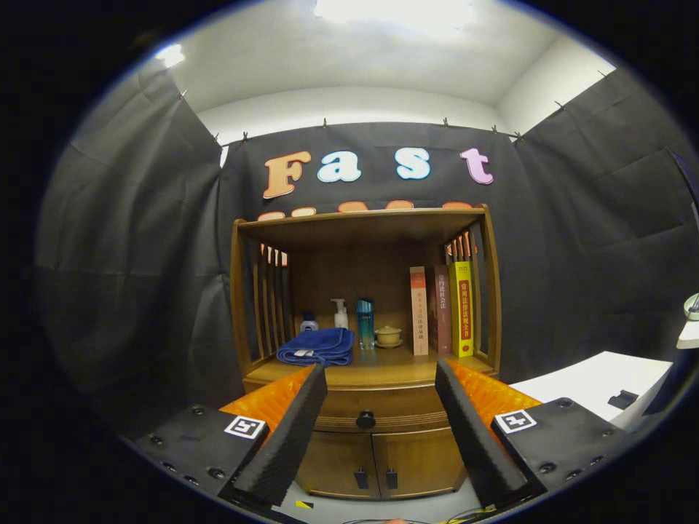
Input: How much is the distance from the point at column 473, row 183 to the point at column 421, row 118? Give it in cm. Leave out the unit.
Output: 91.0
Input: How far off is the point at column 250, row 407 from whoever took this picture? Give it in cm. Leave out the unit.
Output: 8.4
Input: How far away from the viewer does the point at column 473, row 183 sit? Give it in cm. Leave out the unit.
Output: 124.9
Input: Say which is nearer to the lens: the point at column 421, row 118 or the point at column 542, row 316.
Output: point at column 542, row 316
Input: how far apart the point at column 317, row 311 and the point at column 250, row 407
Give it in cm. Leave out the unit.
Output: 75.2
Input: does the point at column 242, row 214 sit further than 170 cm away from the lens
Write 1 for yes and 0 for no.
Output: 0
Input: Is the point at column 317, row 311 less than 63 cm out from the lens? Write 1 for yes and 0 for no.
Output: 0
Input: Depth reading at the point at column 541, row 239? Give it in cm. Leave out the unit.
Output: 107.9
